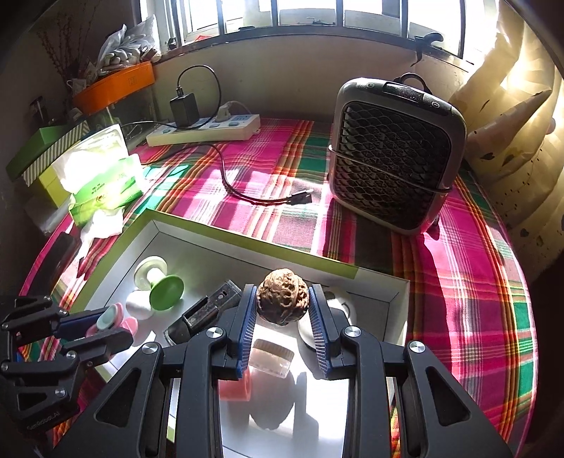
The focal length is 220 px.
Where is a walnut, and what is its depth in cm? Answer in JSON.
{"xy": [282, 299], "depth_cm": 10.5}
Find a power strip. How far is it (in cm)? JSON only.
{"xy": [239, 126], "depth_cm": 33.4}
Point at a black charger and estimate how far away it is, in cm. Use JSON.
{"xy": [183, 105], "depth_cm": 33.6}
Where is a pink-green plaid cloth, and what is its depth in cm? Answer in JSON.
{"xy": [447, 317], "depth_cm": 13.4}
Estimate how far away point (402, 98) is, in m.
0.12
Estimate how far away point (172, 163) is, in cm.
32.0
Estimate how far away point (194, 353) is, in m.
0.07
